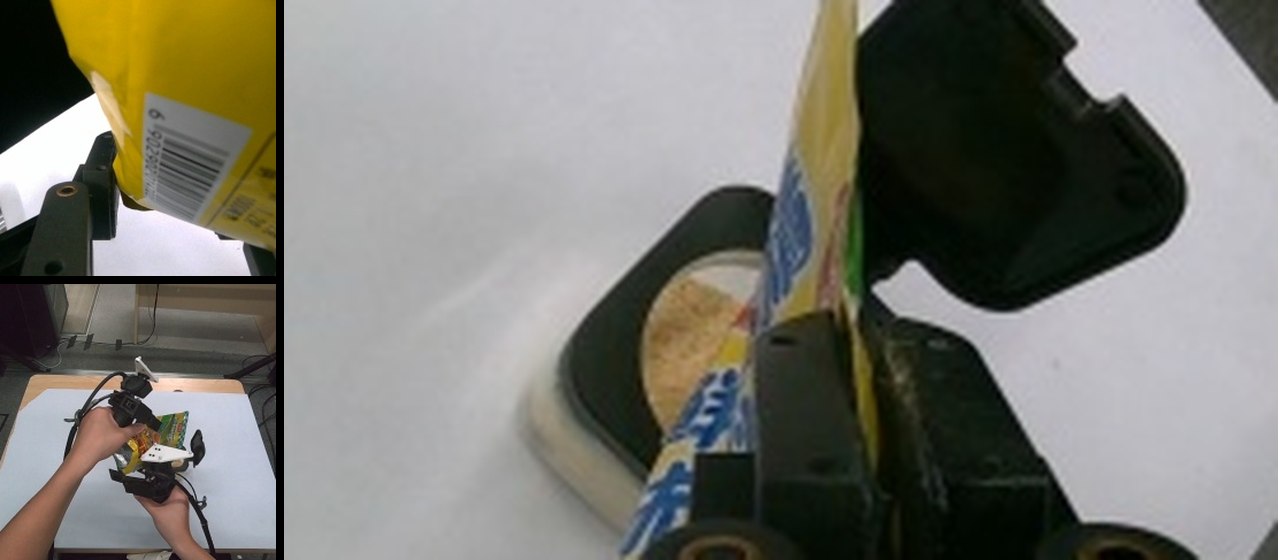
the small round black-rimmed container located at x=669, y=357 camera range (inches) = 9.5
measured depth of the spot at pixel x=397, y=502 (inches) = 11.0
line length the small round black-rimmed container located at x=669, y=357 to the spot at pixel x=1200, y=142 (inches) = 11.4
distance between the spot at pixel x=1200, y=324 and the spot at pixel x=384, y=502 (inches) = 12.3
the spot at pixel x=1200, y=324 distance to camera (inches) = 16.2
